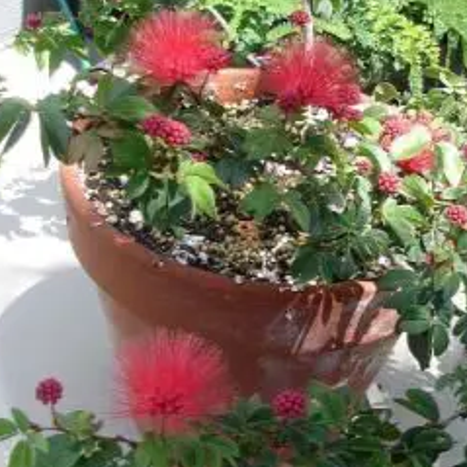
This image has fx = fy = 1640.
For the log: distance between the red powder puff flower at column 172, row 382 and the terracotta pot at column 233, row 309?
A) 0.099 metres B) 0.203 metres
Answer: B
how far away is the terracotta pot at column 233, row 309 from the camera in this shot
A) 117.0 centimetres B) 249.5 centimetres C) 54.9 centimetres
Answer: A
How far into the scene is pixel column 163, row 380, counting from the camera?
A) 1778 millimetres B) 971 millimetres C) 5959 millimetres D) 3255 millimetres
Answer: B
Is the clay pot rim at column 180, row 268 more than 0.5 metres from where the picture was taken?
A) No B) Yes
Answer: B
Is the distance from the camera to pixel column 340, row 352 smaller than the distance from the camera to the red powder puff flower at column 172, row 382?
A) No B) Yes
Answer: A
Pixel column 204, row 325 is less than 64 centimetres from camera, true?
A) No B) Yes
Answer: A
